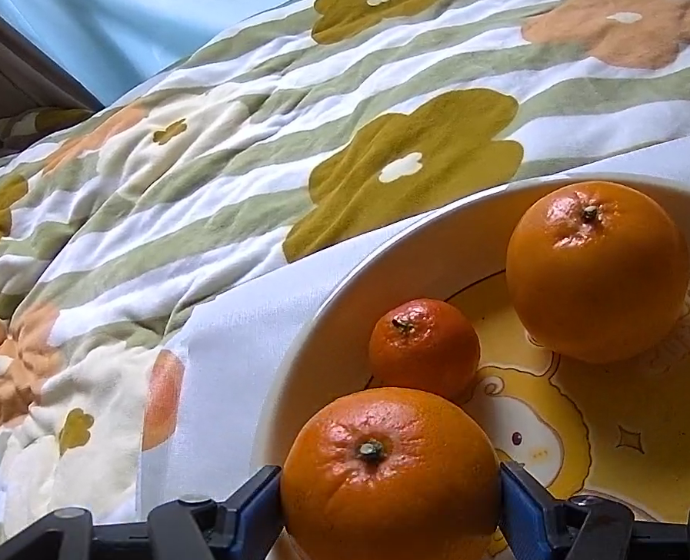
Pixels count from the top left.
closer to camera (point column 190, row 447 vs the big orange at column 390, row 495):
The big orange at column 390, row 495.
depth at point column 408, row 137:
62.9 cm.
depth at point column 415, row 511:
11.4 cm.
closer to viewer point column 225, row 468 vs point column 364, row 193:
Point column 225, row 468.
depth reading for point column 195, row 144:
83.7 cm.
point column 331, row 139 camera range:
72.0 cm.
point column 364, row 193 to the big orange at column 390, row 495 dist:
49.9 cm.
